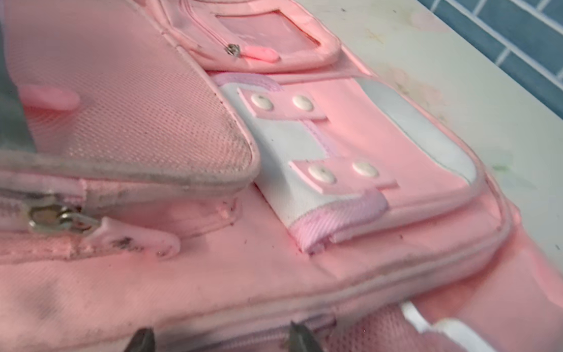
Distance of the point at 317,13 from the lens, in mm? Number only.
452
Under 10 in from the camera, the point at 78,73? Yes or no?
Yes
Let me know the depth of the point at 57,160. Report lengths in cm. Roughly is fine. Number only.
10
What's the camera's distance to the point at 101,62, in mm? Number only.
166
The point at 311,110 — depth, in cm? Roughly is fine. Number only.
22
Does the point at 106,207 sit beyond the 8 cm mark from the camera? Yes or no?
Yes
